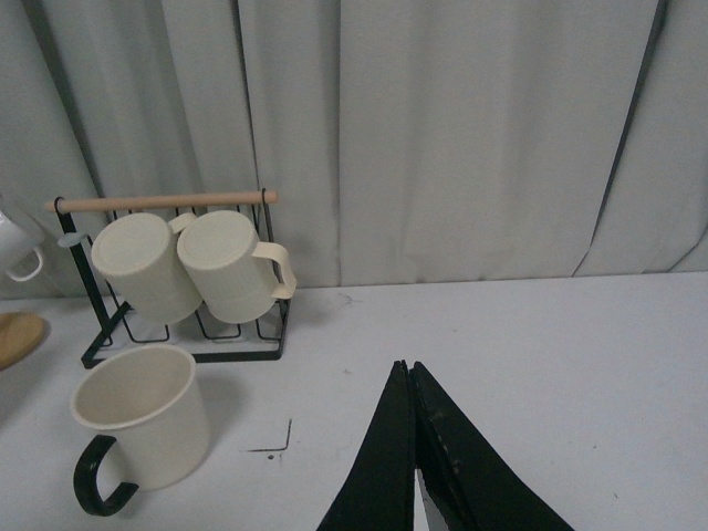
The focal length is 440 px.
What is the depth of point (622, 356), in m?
0.496
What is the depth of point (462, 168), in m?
0.514
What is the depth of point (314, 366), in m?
0.491
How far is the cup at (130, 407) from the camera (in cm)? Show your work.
Real span ≈ 11.2 cm
Endpoints: (119, 354), (148, 489)
Apparent span = √((148 - 119)² + (489 - 354)²) = 138 px
Depth = focal length × real span / apparent span = 440 × 11.2 / 138 = 35.7 cm
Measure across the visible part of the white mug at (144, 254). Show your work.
Real span ≈ 11.1 cm
Endpoints: (142, 212), (149, 319)
Apparent span = √((149 - 142)² + (319 - 212)²) = 107 px
